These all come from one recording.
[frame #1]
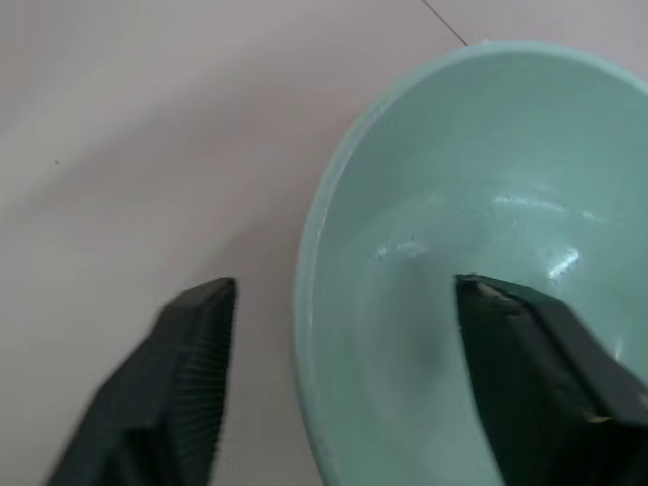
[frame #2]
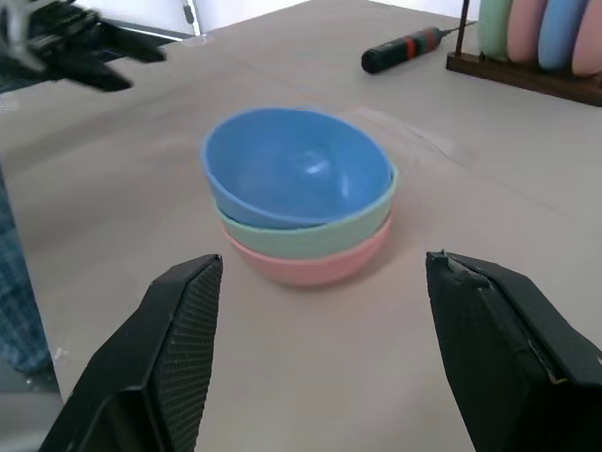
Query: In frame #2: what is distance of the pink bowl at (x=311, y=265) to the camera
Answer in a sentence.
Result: I'd estimate 0.256 m.
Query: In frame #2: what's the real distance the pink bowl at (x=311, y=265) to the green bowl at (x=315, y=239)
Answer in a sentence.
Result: I'd say 0.026 m.
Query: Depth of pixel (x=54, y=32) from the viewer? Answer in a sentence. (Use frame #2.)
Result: I'd say 0.344 m.
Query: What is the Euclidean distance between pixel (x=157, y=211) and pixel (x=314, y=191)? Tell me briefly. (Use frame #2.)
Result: 0.165 m or so.
